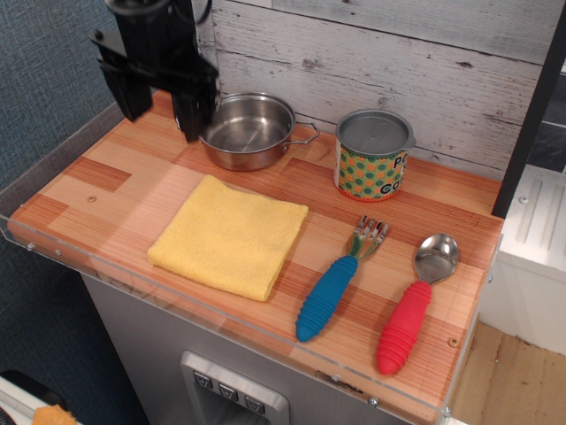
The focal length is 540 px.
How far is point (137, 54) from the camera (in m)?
0.360
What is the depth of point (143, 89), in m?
0.419
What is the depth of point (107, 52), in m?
0.393
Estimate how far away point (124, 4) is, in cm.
32.6
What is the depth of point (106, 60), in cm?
38.9
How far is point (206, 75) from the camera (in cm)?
35.4
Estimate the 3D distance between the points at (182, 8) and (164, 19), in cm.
1.9
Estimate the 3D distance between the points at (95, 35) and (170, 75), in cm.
6.0
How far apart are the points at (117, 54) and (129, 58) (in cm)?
1.4
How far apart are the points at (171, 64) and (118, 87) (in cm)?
5.5
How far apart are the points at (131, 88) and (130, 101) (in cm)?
0.9
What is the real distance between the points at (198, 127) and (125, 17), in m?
0.099
